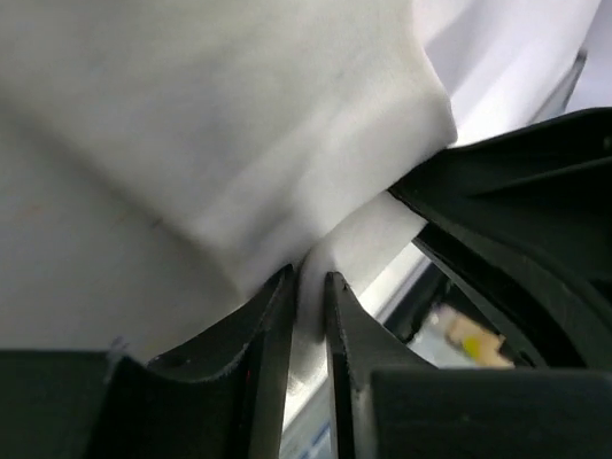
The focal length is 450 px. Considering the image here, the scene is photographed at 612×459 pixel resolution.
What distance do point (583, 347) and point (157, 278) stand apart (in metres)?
0.101

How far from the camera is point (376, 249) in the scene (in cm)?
15.8

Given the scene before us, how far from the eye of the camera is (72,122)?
0.227ft

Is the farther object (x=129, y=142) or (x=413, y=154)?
(x=413, y=154)

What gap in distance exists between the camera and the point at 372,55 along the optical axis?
0.403 ft

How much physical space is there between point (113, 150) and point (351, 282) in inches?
3.83

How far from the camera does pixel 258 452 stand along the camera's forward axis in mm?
81

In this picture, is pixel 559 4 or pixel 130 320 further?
pixel 559 4

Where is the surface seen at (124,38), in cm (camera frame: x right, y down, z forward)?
(-2.7, -2.9, 6.9)

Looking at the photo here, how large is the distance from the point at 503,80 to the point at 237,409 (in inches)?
10.01

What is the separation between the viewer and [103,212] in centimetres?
8.2

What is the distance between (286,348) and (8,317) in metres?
0.066

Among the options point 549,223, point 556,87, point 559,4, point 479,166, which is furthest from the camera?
point 556,87

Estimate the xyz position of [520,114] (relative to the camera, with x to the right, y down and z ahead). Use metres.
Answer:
(0.170, -0.091, 0.345)

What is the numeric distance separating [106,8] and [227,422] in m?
0.059

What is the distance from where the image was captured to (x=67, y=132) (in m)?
0.069

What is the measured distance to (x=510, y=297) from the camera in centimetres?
13.9

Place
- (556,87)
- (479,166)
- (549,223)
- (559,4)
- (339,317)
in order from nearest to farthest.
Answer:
1. (339,317)
2. (549,223)
3. (479,166)
4. (559,4)
5. (556,87)

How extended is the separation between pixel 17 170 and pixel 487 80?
22.4cm

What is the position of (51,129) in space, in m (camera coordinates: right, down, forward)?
(-0.037, -0.015, 0.067)

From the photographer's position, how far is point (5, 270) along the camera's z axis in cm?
7.3

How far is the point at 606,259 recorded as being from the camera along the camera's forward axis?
0.110 metres

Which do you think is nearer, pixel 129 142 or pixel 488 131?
pixel 129 142
